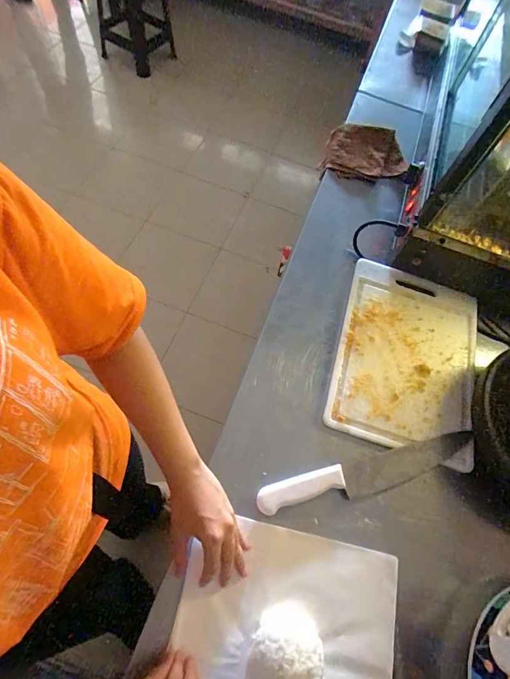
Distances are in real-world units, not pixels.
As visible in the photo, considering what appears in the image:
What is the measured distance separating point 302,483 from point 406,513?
0.160 metres

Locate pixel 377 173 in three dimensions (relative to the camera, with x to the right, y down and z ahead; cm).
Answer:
(27.8, -37.9, 80.6)

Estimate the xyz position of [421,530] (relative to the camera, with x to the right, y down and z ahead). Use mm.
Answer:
(239, 273, 509)

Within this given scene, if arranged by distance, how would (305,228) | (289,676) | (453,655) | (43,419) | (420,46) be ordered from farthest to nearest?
1. (420,46)
2. (305,228)
3. (453,655)
4. (289,676)
5. (43,419)

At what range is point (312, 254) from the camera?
723 millimetres

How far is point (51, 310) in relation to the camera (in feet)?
0.944

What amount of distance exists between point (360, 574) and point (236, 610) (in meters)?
0.166

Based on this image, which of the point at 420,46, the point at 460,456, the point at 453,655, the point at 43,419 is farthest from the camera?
the point at 420,46

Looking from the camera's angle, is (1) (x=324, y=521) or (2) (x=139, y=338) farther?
(1) (x=324, y=521)

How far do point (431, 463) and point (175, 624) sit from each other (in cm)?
41.1

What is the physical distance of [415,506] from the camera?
0.521 meters

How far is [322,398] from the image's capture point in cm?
57.8

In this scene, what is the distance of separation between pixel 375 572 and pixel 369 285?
0.462m

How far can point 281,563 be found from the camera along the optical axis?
0.467 meters

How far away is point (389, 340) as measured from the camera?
627 mm

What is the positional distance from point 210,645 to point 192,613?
0.040m

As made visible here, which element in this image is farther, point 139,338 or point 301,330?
point 301,330

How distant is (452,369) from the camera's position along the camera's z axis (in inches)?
24.21

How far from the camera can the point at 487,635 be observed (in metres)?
0.420

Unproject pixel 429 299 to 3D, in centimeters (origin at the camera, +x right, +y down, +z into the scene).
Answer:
(33.0, -7.5, 66.9)

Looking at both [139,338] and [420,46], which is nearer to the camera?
[139,338]

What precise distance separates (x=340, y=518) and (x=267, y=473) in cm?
11.9

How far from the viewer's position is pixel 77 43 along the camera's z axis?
0.487 m
